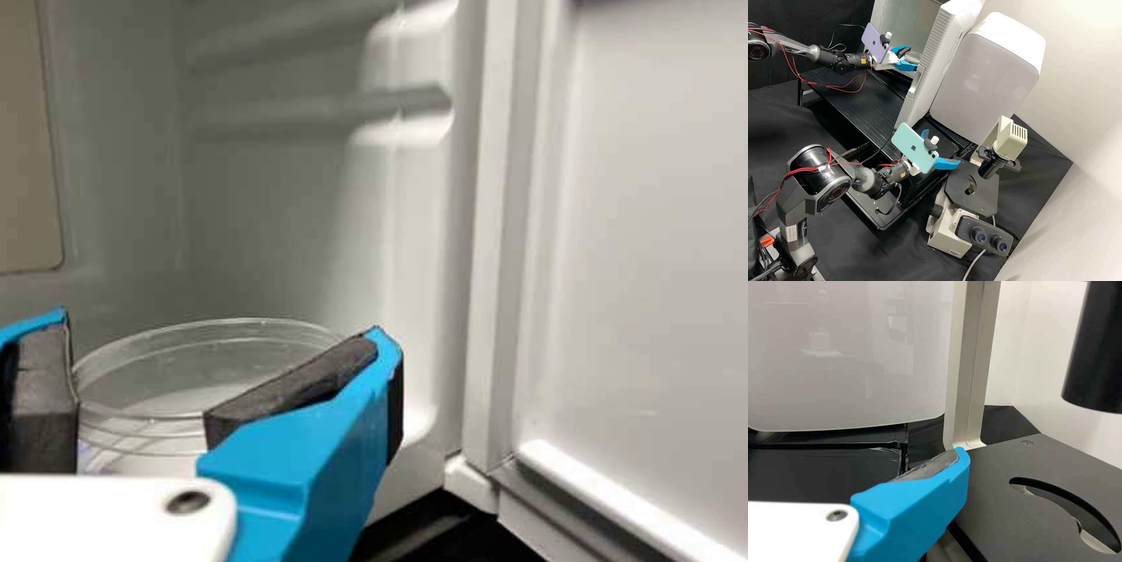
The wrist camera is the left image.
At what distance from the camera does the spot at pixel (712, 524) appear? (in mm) I'd say 166 millimeters.
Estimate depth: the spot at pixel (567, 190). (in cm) Approximately 19.5 centimeters.
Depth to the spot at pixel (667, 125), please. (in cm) It's 16.4 centimeters away.
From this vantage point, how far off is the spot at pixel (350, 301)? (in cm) It's about 28.9 centimeters away.
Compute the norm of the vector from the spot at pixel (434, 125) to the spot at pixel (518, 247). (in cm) Roughly 5.9 centimeters in a straight line.
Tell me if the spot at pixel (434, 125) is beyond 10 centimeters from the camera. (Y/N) Y
